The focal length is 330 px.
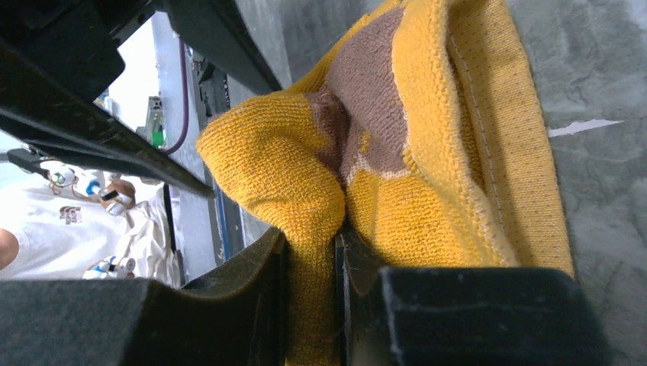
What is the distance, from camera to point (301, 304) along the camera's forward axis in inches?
4.35

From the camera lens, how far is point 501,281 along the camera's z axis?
0.110 ft

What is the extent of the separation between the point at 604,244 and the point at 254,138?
9.7 centimetres

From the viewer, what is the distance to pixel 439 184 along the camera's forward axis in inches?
3.33

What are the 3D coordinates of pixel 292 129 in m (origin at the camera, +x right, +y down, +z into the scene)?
(-0.013, -0.018, 0.113)

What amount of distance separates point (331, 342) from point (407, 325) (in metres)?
0.09

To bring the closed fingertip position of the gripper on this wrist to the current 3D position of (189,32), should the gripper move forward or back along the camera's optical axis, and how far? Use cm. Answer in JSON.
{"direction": "forward", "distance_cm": 2.4}

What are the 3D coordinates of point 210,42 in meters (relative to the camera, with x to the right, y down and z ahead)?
(-0.062, -0.073, 0.172)

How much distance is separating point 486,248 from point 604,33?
2.10 inches

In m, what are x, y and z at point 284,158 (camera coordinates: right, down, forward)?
(-0.015, -0.008, 0.111)

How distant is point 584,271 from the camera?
78 mm

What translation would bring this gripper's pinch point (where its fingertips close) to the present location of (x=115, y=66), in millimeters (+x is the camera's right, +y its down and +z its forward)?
(-102, -77, 16)

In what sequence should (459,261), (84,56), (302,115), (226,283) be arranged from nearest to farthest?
(226,283)
(459,261)
(302,115)
(84,56)

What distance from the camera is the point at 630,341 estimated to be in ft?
0.24

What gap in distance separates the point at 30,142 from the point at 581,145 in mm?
195

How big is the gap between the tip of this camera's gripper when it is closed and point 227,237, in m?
0.23

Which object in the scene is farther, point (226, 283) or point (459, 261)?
point (459, 261)

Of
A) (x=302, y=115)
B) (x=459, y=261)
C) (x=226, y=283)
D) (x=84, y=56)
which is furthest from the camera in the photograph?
(x=84, y=56)

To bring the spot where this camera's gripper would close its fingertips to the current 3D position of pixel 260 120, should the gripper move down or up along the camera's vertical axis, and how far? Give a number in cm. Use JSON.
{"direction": "up", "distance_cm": 3.8}

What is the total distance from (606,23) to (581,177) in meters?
0.03

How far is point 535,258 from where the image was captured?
0.273 feet

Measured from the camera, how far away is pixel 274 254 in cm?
9.4

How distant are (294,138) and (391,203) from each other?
0.130 feet

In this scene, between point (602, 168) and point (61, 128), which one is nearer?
point (602, 168)

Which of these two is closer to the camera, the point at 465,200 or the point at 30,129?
the point at 465,200

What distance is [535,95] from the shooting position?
0.271ft

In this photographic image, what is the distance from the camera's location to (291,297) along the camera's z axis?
0.11 m
